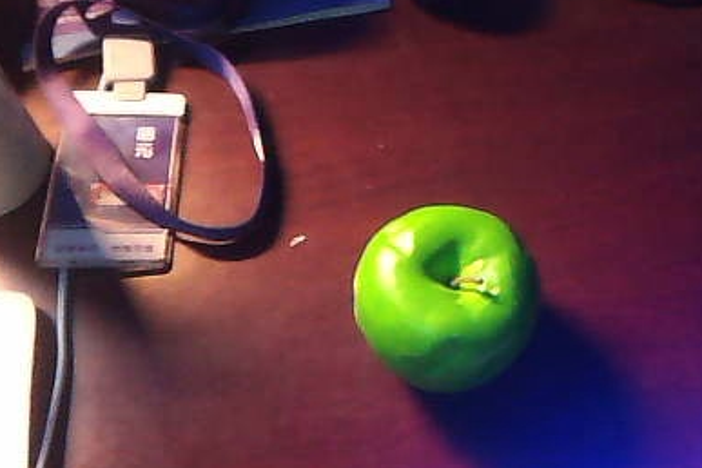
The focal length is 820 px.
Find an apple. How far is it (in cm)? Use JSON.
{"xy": [445, 296], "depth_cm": 33.2}
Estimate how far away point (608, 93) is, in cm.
47.8
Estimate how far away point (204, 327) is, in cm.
39.4
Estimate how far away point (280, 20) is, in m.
0.484
